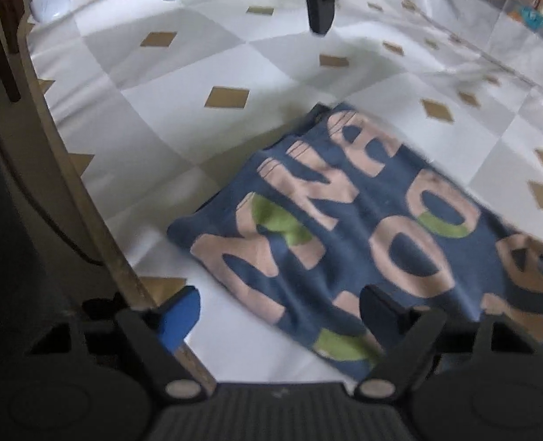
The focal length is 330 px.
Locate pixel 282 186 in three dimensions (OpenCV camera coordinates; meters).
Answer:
(0.007, -0.024, 0.227)

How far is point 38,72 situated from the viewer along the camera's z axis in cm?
32.8

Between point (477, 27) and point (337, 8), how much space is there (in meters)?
1.171

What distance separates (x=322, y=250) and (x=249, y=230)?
0.049 metres

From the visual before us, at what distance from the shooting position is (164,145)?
0.943 ft

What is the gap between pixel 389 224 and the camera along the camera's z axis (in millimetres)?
236

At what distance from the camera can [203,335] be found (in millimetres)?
176

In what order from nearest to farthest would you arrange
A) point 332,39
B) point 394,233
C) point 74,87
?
point 394,233, point 74,87, point 332,39

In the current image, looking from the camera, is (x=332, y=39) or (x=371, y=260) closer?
(x=371, y=260)

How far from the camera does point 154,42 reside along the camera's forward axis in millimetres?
392

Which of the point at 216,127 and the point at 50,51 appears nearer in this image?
the point at 216,127

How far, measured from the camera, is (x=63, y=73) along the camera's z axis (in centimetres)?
33.7

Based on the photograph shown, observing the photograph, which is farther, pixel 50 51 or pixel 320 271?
pixel 50 51

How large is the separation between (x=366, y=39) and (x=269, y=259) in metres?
0.503

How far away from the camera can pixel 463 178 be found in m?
0.286

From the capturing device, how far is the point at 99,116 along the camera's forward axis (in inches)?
11.97

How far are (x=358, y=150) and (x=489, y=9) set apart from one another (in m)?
1.556

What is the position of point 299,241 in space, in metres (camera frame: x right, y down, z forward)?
(0.018, 0.013, 0.213)

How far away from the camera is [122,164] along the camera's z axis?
0.266m

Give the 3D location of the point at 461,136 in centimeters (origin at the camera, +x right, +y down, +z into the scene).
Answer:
(22.4, -9.9, 33.2)

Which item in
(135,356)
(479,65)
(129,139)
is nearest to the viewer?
(135,356)

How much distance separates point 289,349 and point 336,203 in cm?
11.0

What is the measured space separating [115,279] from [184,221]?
0.060 meters
